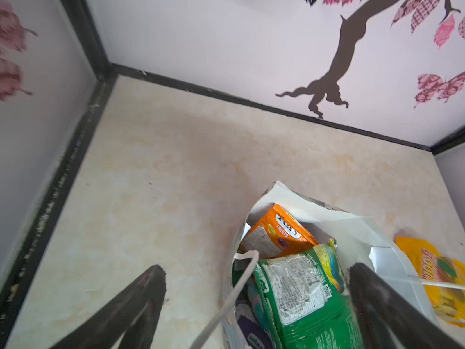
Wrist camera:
How far apart are the fingertips and the orange packet at [276, 236]?
Approximately 18.4 cm.
remaining TCP advance to the green packet at [300, 281]?
Something like 7.6 cm.
Determine if the green packet at [300, 281] is positioned left of the end effector.
no
Up or down from the gripper's aim in the wrist cam: how far to the green packet at [300, 281]?
A correction of 11.3 cm down.
